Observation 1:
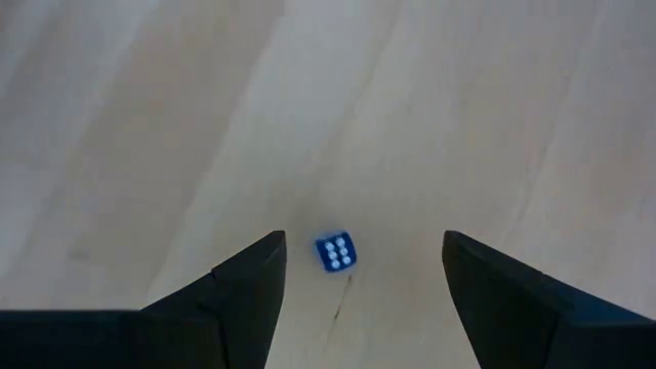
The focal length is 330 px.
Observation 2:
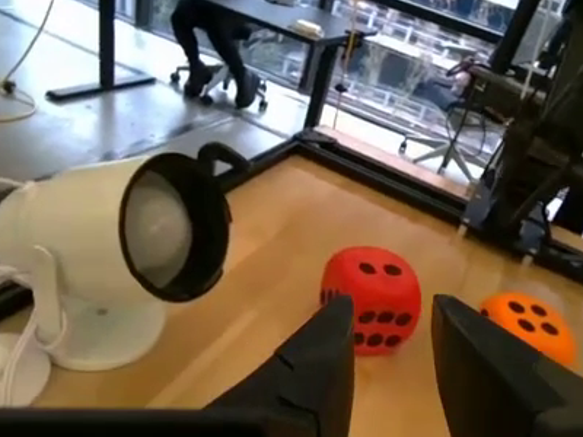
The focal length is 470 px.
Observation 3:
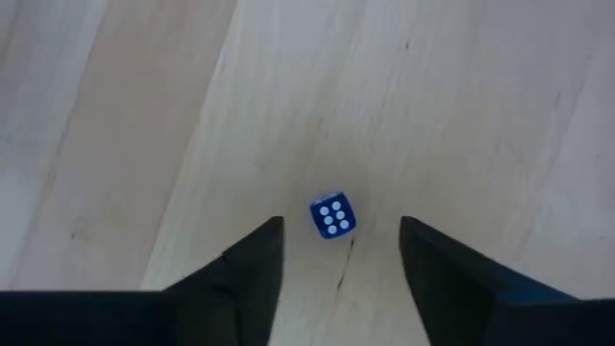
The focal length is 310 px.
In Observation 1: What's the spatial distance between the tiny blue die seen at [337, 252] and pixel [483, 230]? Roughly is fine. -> 7 cm
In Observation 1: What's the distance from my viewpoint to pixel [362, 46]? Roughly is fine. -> 15 cm
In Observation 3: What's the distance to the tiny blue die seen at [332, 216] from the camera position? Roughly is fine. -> 12 cm
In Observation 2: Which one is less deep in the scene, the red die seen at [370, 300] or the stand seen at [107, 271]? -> the stand
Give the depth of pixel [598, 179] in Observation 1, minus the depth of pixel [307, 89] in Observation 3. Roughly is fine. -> 5 cm
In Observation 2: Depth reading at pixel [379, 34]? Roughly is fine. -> 341 cm
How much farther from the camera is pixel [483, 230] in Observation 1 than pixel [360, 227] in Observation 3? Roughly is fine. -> 4 cm
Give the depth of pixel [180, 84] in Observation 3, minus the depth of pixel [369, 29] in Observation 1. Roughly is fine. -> -3 cm
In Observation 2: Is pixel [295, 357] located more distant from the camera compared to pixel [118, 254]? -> no
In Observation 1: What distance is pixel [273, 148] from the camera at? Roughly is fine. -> 14 cm
